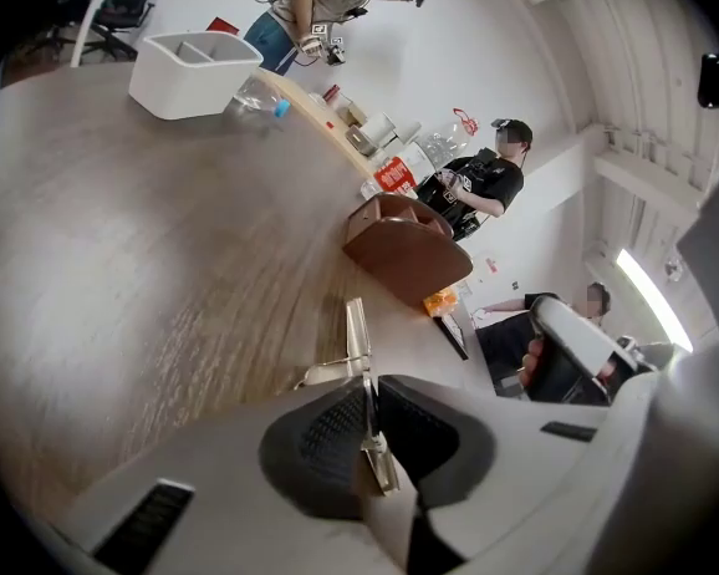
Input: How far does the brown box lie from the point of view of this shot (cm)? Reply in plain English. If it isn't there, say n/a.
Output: It's 24.0 centimetres away.
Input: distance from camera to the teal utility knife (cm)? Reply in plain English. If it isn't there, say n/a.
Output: n/a
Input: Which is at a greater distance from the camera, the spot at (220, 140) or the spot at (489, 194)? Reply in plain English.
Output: My answer is the spot at (489, 194).
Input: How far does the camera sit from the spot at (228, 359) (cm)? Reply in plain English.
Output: Looks like 9.4 centimetres.
